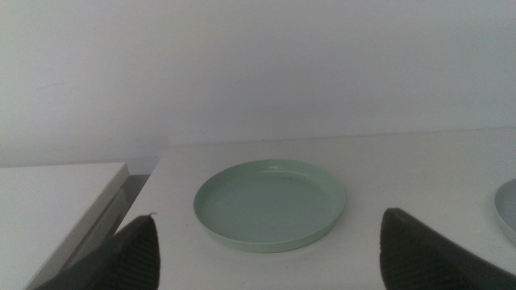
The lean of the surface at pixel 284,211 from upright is 89 deg.
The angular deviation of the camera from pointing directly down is 66 deg.
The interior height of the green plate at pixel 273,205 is 0.015 m.
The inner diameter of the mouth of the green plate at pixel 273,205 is 0.177 m.
